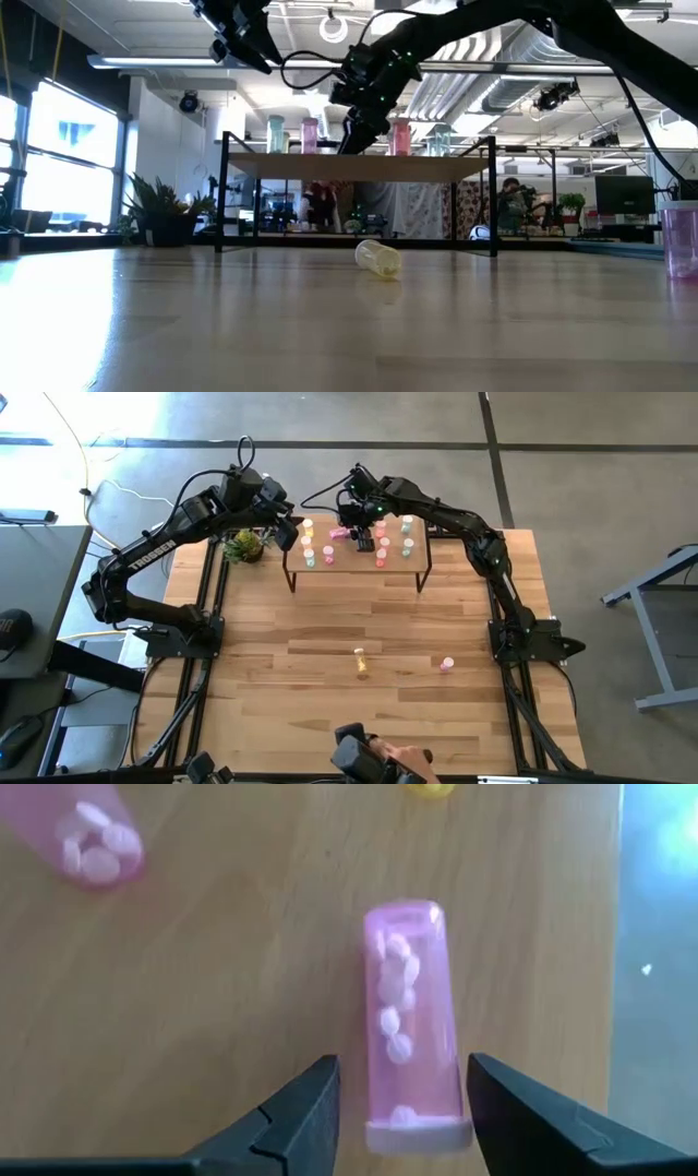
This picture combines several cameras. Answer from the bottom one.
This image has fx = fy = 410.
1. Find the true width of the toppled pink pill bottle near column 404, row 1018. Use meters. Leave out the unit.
0.025
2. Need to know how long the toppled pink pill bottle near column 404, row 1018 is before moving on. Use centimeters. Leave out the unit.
6.9
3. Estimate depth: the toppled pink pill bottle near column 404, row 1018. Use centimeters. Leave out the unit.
11.0
